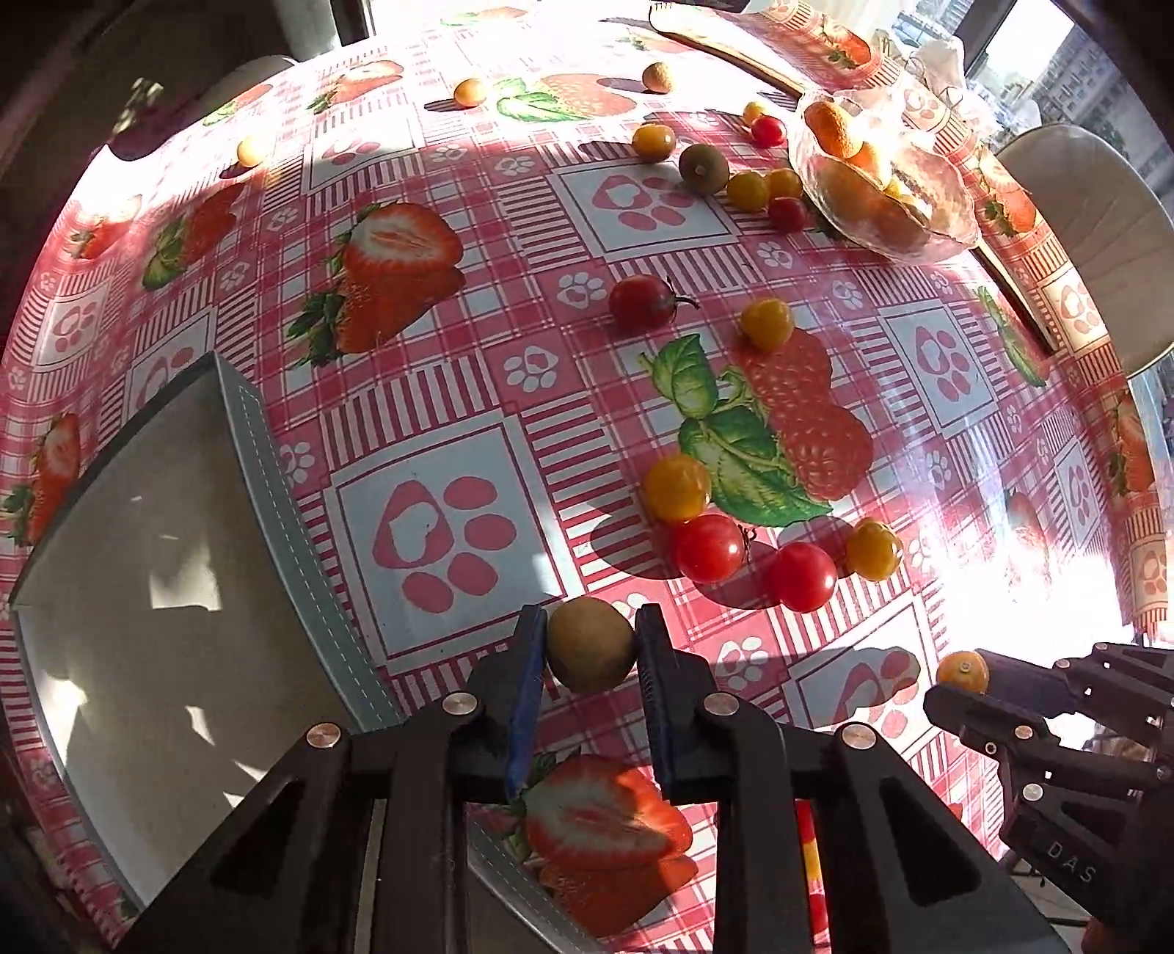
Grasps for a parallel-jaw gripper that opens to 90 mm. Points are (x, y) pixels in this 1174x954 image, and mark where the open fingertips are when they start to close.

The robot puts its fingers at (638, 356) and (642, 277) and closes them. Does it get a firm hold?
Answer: Yes

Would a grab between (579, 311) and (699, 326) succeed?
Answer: Yes

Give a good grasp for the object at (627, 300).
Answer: [[631, 379], [640, 260]]

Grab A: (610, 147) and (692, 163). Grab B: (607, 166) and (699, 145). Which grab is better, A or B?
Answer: B

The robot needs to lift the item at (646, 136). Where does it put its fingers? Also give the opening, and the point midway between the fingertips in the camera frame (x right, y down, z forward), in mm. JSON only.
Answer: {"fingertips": [[610, 164], [690, 141]], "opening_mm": 59, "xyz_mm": [33, -186, 187]}

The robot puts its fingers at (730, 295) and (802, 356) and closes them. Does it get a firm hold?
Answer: Yes

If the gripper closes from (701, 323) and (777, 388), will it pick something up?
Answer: No

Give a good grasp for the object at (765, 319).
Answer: [[725, 318], [798, 349]]

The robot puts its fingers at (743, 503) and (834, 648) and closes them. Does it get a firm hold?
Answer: Yes

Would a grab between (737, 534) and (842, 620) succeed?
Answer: No

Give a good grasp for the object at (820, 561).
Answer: [[787, 514], [795, 641]]

